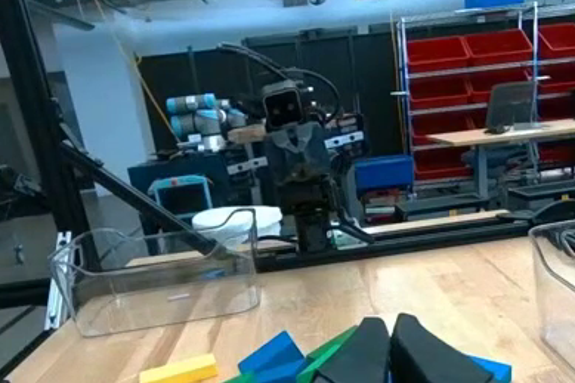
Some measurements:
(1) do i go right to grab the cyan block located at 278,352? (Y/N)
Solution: N
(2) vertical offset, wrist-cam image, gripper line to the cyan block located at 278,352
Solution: Go 0.206 metres down.
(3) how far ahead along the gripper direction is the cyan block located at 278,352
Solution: Still 0.317 metres.
